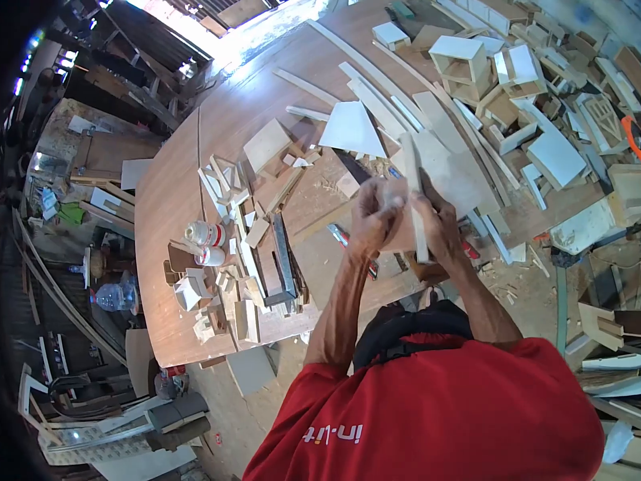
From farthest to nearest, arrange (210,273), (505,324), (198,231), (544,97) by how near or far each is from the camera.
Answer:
(210,273), (198,231), (544,97), (505,324)

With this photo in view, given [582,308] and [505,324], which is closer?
[505,324]

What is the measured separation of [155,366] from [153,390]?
1.193ft

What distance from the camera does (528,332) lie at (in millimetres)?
916

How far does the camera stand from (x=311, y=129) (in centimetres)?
72.3

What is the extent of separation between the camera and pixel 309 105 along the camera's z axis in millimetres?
732

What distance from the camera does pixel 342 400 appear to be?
0.26 meters

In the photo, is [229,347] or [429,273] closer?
[429,273]

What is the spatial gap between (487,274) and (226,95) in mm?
1604

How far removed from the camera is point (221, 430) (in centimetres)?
173.9

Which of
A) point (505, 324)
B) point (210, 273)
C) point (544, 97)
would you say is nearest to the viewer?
point (505, 324)

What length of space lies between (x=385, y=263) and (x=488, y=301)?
0.28m

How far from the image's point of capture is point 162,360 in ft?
3.30

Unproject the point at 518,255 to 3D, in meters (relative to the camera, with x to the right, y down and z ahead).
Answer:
(1.002, 0.067, 0.962)

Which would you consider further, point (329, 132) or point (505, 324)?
point (329, 132)

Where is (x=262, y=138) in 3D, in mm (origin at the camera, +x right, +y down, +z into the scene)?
(-182, -305, 689)

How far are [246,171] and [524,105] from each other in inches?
34.45

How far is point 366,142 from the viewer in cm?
61.8

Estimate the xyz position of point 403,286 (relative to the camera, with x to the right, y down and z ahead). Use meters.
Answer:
(0.194, 0.109, 0.547)

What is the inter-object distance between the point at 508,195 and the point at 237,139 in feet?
3.02

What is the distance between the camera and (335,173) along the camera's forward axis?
26.05 inches

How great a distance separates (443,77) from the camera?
45.6 centimetres

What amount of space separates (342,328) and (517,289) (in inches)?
47.53
